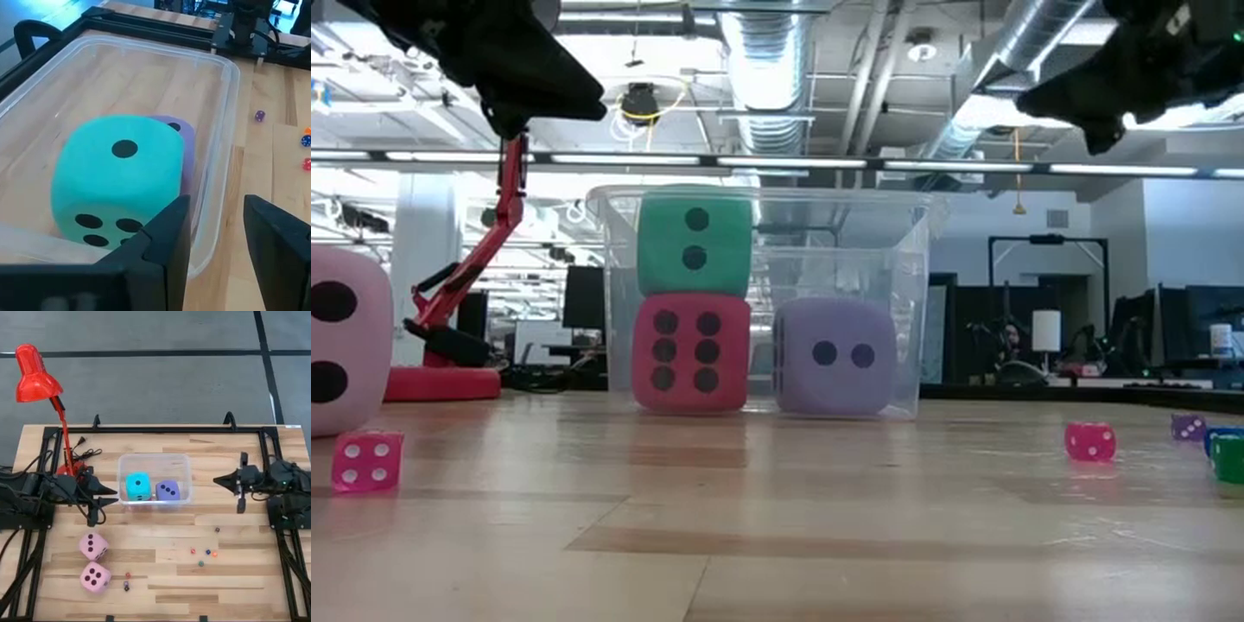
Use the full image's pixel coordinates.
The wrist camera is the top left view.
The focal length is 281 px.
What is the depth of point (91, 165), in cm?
17.3
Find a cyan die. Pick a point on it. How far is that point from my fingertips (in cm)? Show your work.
Where the fingertips would meet: at (221, 207), depth ≈ 11.0 cm
Cyan die: at (118, 187), depth ≈ 16.6 cm
Forward = object depth - fingertip depth = 16.6 - 11.0 = 5.6 cm
Right of the fingertips ≈ -5.6 cm
Down from the fingertips ≈ -0.2 cm
Total distance = √(forward² + right² + down²) = √(5.6² + (-5.6)² + (-0.2)²) = 7.9 cm
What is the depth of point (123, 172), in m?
0.171
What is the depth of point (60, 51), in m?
0.574
